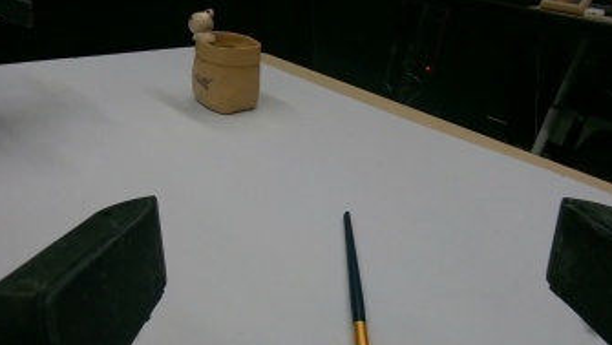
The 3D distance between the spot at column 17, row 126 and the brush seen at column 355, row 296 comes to 364 mm.
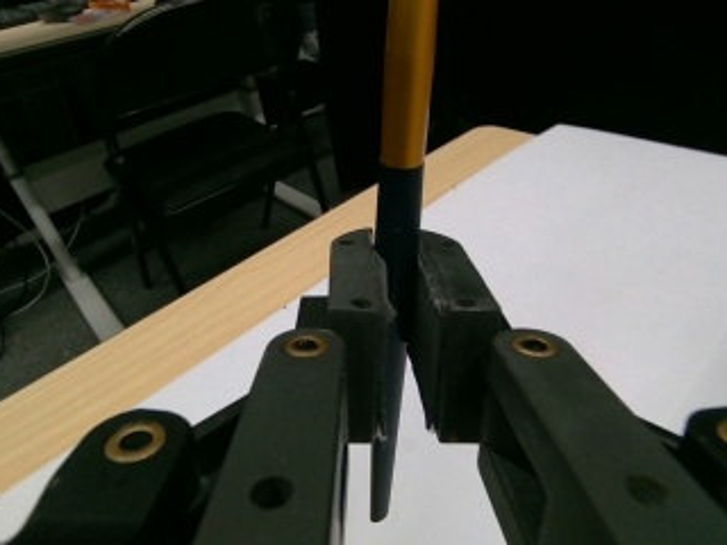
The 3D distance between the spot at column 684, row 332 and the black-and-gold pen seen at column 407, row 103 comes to 305 mm.
